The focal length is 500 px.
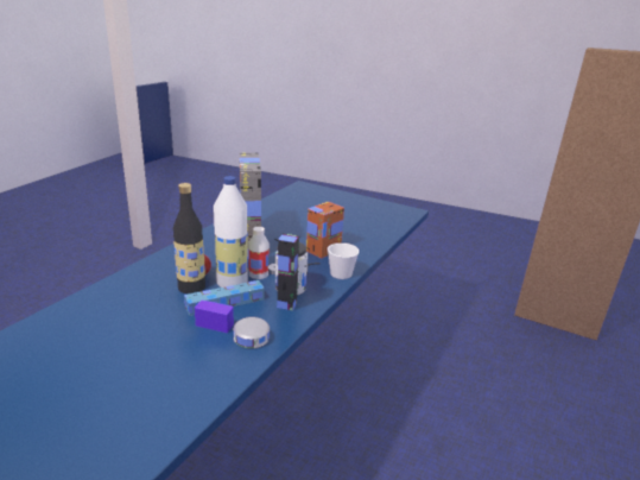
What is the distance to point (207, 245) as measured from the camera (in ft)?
5.327

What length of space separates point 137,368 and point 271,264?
1.777ft

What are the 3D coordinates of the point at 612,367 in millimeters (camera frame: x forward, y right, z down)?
(2168, 1237, 542)

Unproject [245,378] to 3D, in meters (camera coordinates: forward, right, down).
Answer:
(1.065, -0.161, 0.298)

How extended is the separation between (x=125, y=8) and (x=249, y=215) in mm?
1575

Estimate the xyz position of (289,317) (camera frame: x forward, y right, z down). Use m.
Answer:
(1.279, -0.080, 0.200)

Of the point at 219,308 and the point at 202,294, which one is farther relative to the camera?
the point at 202,294

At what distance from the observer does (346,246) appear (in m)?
1.508

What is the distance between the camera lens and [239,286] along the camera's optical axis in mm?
1327

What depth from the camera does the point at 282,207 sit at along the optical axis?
195.6 cm

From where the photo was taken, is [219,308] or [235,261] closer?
[219,308]

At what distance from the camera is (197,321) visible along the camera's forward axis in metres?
1.214

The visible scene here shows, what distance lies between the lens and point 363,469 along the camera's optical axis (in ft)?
5.293

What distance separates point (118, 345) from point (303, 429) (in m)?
0.847

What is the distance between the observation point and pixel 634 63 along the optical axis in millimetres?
1906

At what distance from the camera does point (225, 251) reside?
4.390 ft

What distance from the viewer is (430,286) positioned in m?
2.695

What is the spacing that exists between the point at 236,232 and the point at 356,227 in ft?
2.009

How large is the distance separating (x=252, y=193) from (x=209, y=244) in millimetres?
283

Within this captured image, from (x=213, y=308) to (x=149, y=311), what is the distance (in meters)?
0.192
